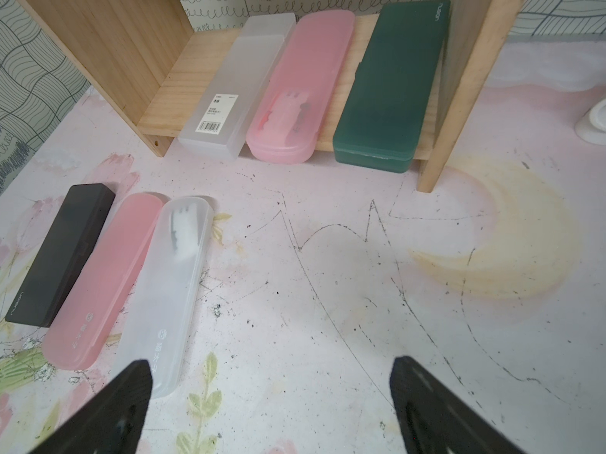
For the yellowish stain seen at (526, 259) to stay on its side of the gripper but get farther away, must it move right or left in the camera's view? right
Suppose the gripper grabbed at its current spot and missed the yellowish stain seen at (526, 259); from the camera's view, was the miss to the right or left of the yellowish stain seen at (526, 259)? left
Suppose two copies of the pink case seen at (78, 331) slid sideways at the same speed in opposite directions. Which way, left or right, is the one that exits the photo first going? left
